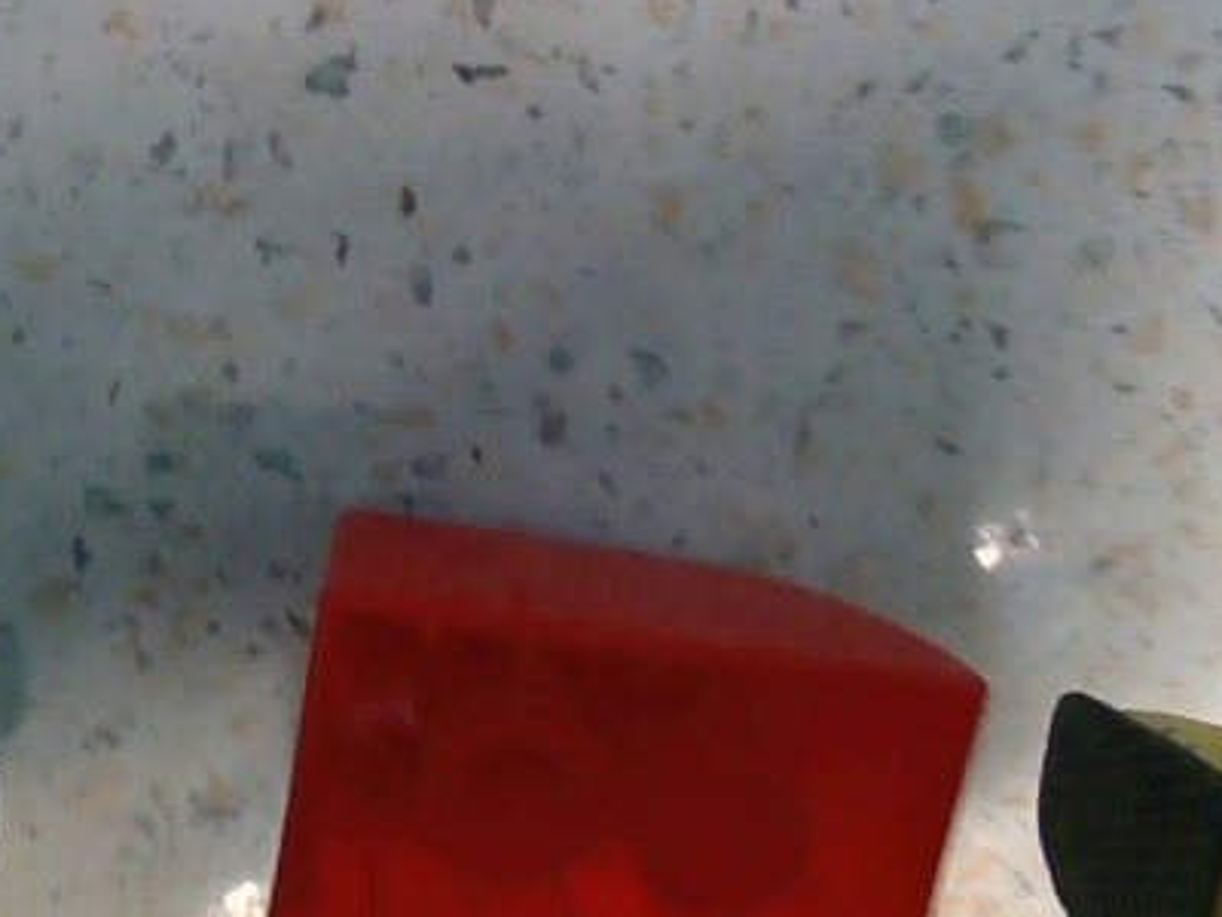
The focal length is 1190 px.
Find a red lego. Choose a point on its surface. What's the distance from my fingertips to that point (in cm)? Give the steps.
Where the fingertips would meet: at (517, 768), depth ≈ 9.3 cm
Red lego: at (618, 793), depth ≈ 8.3 cm
Ahead = object depth - fingertip depth = 8.3 - 9.3 = -1.0 cm
Right of the fingertips ≈ 0.7 cm
Down from the fingertips ≈ -0.2 cm
Straight-line distance = √(ahead² + right² + down²) = √((-1.0)² + 0.7² + (-0.2)²) = 1.2 cm
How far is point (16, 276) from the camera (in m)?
0.10
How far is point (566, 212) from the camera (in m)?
0.10
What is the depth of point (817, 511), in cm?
10.6
